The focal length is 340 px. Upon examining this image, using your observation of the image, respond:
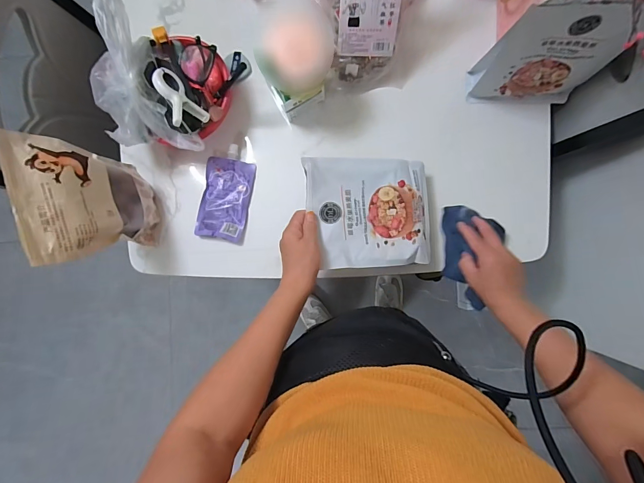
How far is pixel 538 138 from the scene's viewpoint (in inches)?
23.50

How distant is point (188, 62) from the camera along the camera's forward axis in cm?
54.6

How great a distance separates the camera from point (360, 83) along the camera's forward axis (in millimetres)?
598

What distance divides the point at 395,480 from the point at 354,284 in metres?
1.113

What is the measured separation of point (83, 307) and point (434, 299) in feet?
4.549

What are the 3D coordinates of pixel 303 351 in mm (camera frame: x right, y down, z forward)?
(-25, 141, 437)

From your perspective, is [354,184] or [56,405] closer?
[354,184]

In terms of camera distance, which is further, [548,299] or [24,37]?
[548,299]

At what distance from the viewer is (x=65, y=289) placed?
52.71 inches

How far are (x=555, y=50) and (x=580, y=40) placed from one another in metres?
0.028

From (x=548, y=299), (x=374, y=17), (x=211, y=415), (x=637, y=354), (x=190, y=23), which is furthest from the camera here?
(x=548, y=299)

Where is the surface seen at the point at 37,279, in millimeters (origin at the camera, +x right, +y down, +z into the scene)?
(-1145, 152, 1322)

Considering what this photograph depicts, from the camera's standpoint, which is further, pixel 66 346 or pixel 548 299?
pixel 66 346

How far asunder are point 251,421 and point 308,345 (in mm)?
109

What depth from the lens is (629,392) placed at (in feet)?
1.097

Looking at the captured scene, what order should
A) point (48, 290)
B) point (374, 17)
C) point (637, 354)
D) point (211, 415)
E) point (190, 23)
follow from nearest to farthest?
point (211, 415), point (374, 17), point (637, 354), point (190, 23), point (48, 290)

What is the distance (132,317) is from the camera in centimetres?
137.3

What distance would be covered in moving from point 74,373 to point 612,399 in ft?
5.547

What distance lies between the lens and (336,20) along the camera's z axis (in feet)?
1.700

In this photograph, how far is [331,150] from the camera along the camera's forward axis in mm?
634

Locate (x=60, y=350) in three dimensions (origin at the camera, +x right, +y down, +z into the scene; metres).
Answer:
(-1.076, 0.448, 1.365)

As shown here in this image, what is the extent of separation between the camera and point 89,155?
1.635 ft

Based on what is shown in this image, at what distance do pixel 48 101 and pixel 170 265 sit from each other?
0.372 m
